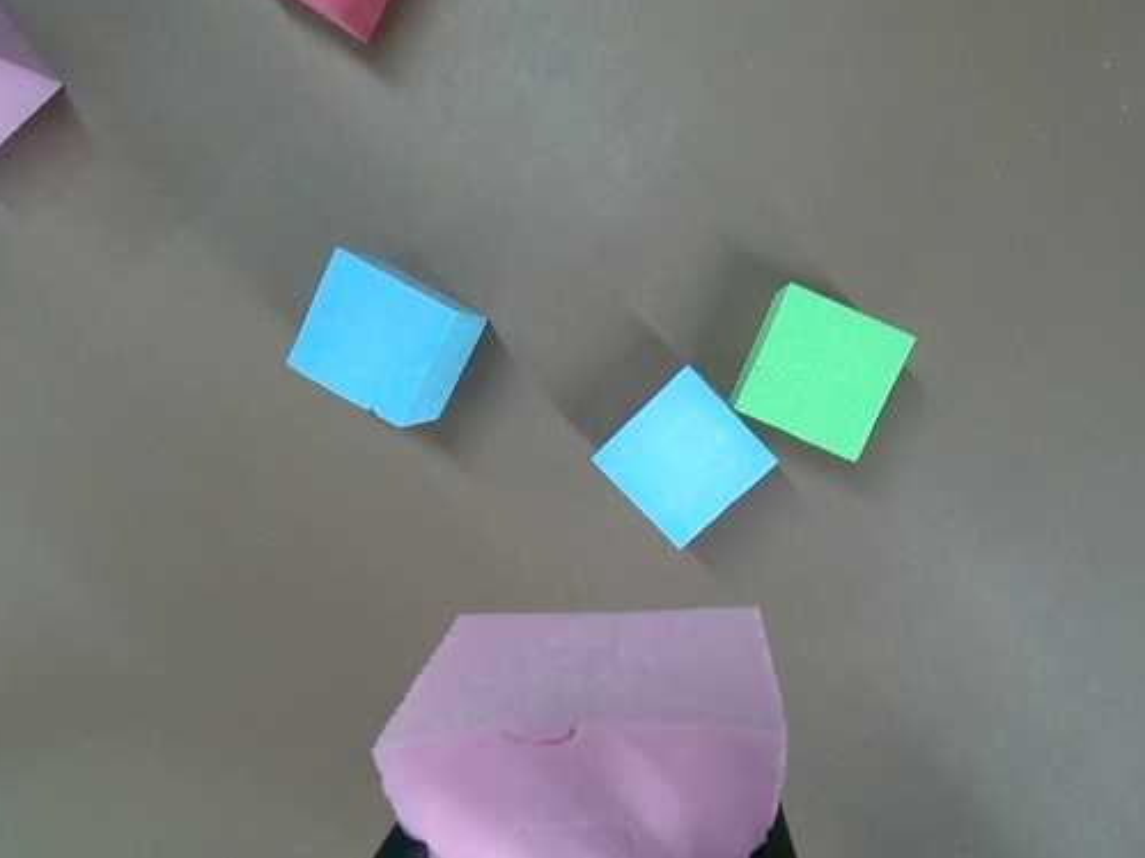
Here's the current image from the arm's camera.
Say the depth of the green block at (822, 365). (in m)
approx. 0.389 meters
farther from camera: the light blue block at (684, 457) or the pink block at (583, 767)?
the light blue block
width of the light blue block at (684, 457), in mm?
approx. 61 millimeters
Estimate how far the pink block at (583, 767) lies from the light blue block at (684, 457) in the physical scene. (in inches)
approx. 11.1 inches
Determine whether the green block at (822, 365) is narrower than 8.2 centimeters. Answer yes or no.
yes
